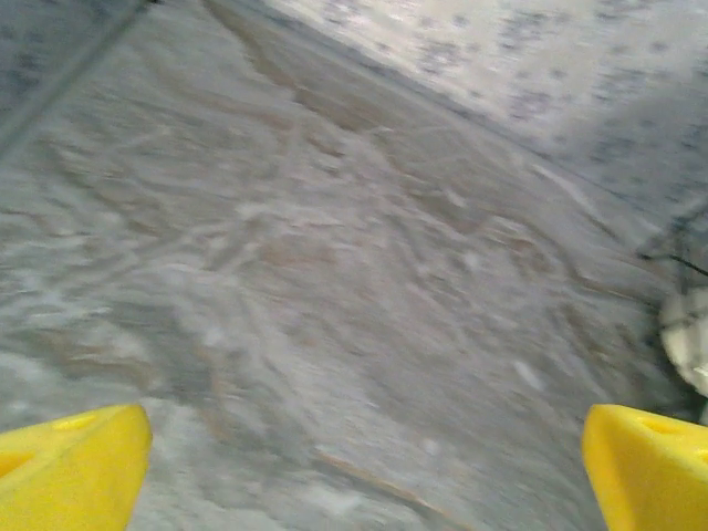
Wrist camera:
| shallower of the point at (529, 104) and the point at (111, 99) | point at (111, 99) |
| the point at (273, 455) z-depth (m) | 0.283 |
| the point at (228, 349) camera distance (m) | 0.302 |
